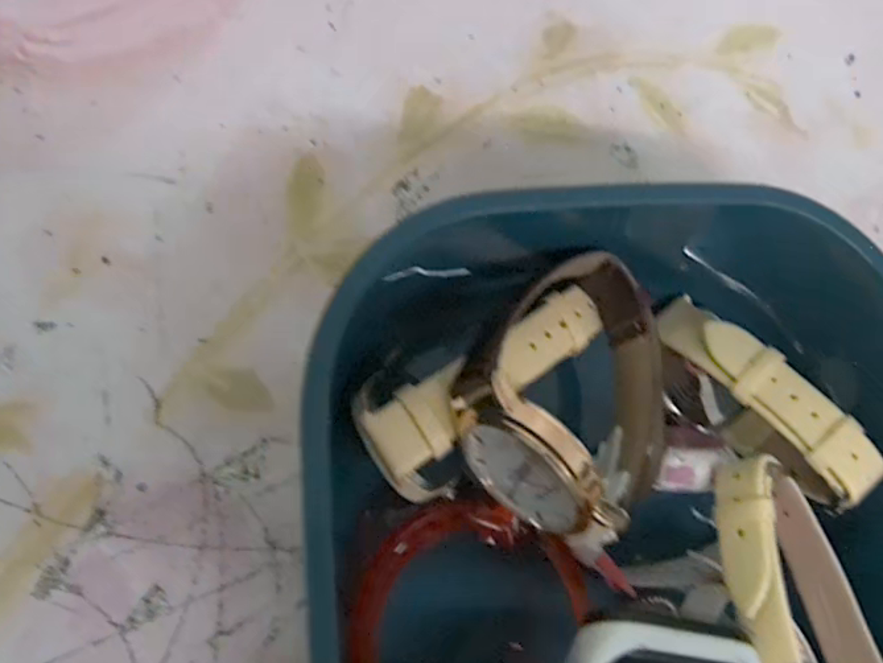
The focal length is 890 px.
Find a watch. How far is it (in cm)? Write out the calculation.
Position in the image: (528, 461)
Opposite edges: (503, 504), (646, 296)
Apparent span = √((646 - 503)² + (504 - 296)²) = 252 px
Actual span ≈ 6.5 cm
Depth = focal length × actual span / apparent span = 890 × 6.5 / 252 = 23.0 cm
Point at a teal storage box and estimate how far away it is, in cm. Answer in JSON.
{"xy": [739, 247], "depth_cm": 24.8}
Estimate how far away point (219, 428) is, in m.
0.248
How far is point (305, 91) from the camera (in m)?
0.284
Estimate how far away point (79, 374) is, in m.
0.244
